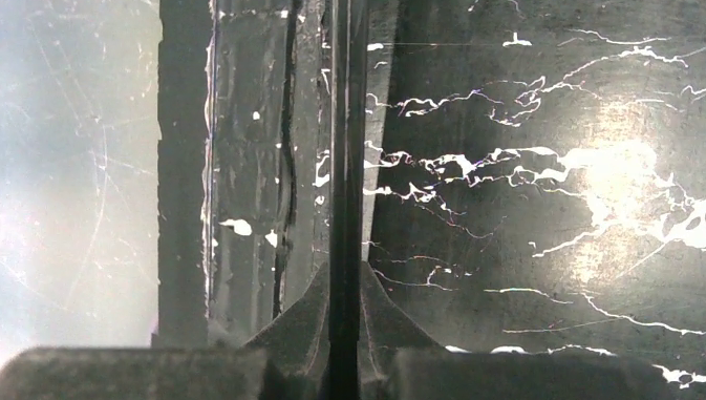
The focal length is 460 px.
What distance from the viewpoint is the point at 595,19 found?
266 millimetres

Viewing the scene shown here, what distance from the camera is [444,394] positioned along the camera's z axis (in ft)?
0.106

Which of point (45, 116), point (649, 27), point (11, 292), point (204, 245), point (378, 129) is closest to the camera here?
point (649, 27)

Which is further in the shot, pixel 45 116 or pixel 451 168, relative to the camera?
pixel 45 116

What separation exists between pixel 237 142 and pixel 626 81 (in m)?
0.273

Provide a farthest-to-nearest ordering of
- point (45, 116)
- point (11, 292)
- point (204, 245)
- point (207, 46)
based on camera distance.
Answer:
point (11, 292), point (45, 116), point (204, 245), point (207, 46)

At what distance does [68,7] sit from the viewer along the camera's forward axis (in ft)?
1.349

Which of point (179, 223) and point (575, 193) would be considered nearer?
point (575, 193)

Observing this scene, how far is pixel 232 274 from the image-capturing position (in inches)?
15.07

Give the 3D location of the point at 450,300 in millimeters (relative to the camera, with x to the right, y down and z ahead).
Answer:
(68, 70, 316)

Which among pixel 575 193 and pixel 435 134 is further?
pixel 435 134

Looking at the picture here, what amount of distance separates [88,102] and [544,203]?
1.302 ft

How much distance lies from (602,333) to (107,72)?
17.36 inches

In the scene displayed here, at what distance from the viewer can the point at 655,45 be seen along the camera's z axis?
257 millimetres

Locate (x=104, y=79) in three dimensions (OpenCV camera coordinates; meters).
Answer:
(-0.222, -0.108, 0.406)

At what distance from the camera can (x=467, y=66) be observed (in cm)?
29.5

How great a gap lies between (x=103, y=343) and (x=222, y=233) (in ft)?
0.634

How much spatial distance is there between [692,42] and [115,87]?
425mm

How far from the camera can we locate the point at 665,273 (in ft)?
0.877

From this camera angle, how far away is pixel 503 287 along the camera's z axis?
30.2 centimetres

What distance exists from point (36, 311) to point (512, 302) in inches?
19.01

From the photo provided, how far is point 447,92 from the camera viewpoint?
301 millimetres

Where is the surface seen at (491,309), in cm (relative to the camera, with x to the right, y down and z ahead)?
(9.4, 7.4, 30.7)
